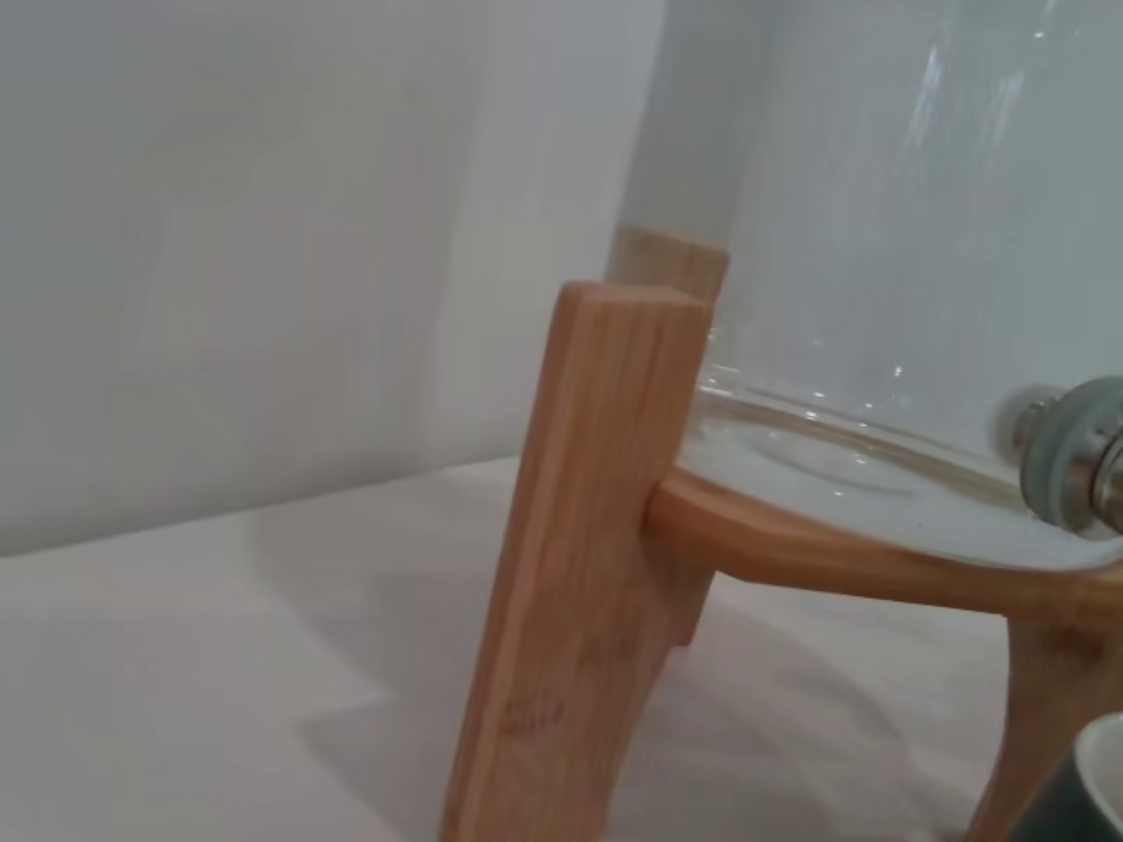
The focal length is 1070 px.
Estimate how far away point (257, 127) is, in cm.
36.8
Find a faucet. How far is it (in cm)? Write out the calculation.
Position in the image: (1074, 460)
Edges: (1067, 392), (1067, 530)
Size in pixels = 530 - 392 = 138 px
Actual size ≈ 2.8 cm
Distance from the camera = focal length * actual size / size in pixels = 1070 * 2.8 / 138 = 21.7 cm
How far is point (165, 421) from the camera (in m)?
0.38
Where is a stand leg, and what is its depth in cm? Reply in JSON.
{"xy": [579, 562], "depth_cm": 22.6}
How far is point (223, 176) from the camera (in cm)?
36.4
